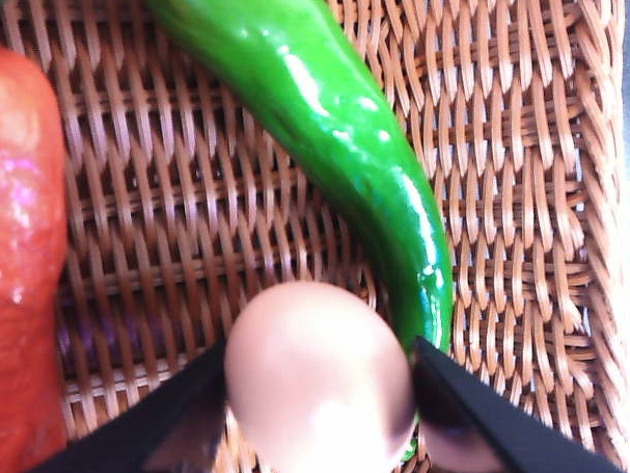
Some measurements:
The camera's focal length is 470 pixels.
How far back from the lens is the spot at pixel (349, 73)?
A) 10 cm B) 19 cm
A) 10 cm
Which is farther from the spot the photo was taken from, the spot at pixel (453, 322) or the spot at pixel (2, 97)?
A) the spot at pixel (453, 322) B) the spot at pixel (2, 97)
A) the spot at pixel (453, 322)
Find the depth of the spot at pixel (27, 398).
A) 9 cm B) 16 cm
A) 9 cm
Depth reading at the spot at pixel (400, 12)?
A) 7 cm B) 29 cm C) 14 cm
C) 14 cm
